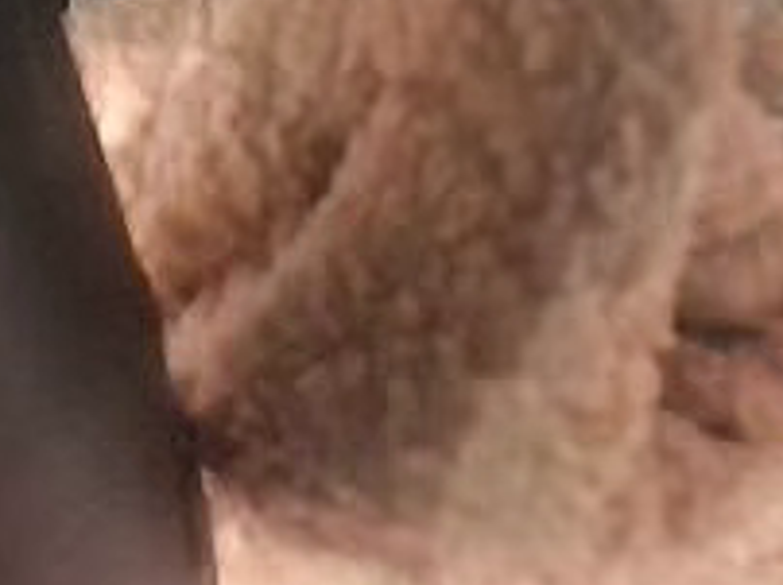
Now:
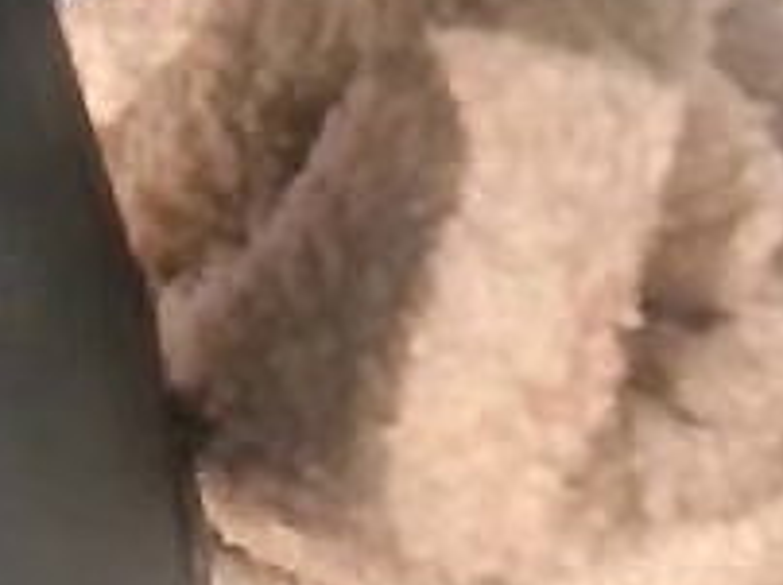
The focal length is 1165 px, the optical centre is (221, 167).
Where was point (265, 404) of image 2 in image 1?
moved
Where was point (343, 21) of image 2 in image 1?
moved
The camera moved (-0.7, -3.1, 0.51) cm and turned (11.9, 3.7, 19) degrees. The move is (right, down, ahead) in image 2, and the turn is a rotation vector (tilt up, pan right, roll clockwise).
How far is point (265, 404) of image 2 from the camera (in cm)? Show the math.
Same point in image 1: it moved, so can't triangulate
Depth by eye ≈ 7.8 cm
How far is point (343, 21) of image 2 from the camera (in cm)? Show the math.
Same point in image 1: it moved, so can't triangulate
Depth by eye ≈ 7.5 cm
